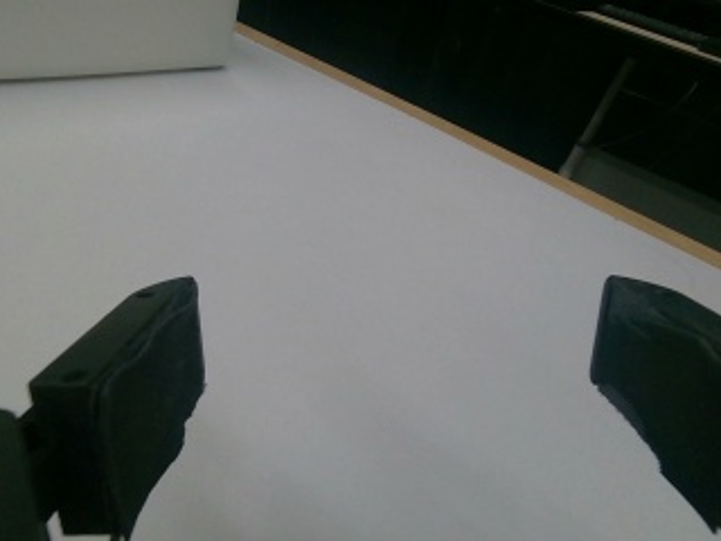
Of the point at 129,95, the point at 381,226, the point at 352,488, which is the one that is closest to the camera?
the point at 352,488

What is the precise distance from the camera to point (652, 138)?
1.612m

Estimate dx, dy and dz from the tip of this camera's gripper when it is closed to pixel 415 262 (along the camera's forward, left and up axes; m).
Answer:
(0.154, -0.023, 0.011)

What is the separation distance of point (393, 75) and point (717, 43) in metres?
0.856

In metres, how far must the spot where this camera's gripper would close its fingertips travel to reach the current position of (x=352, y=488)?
0.076

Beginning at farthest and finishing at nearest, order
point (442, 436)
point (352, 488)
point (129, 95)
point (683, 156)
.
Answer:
point (683, 156) > point (129, 95) > point (442, 436) > point (352, 488)

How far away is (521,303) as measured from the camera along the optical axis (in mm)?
262

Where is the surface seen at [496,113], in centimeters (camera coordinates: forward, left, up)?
(175.7, -48.7, 56.1)

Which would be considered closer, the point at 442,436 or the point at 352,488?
the point at 352,488

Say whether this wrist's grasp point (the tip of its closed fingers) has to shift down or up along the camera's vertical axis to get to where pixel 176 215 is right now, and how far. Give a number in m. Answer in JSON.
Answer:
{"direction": "up", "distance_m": 0.034}

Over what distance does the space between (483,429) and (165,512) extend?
0.375ft

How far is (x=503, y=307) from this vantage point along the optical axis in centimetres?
25.5

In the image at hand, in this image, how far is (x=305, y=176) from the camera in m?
0.310

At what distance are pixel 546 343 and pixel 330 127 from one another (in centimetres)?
23.8

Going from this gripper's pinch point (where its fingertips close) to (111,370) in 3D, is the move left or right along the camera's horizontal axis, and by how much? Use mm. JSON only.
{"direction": "left", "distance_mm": 40}

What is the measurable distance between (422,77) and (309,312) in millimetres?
1496

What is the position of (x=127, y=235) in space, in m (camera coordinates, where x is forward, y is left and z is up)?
(0.221, 0.106, 0.016)

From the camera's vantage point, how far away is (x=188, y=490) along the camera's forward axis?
0.463ft

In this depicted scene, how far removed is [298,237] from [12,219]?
0.419ft

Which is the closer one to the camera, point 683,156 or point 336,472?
point 336,472

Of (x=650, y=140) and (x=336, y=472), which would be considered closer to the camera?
(x=336, y=472)

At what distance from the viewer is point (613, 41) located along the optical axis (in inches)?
39.90

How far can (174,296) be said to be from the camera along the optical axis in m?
0.086

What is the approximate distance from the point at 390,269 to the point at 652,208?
1662mm

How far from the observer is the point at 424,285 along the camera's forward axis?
0.827ft

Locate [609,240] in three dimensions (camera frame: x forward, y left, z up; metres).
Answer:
(0.354, -0.179, 0.022)

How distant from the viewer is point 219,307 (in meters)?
0.201
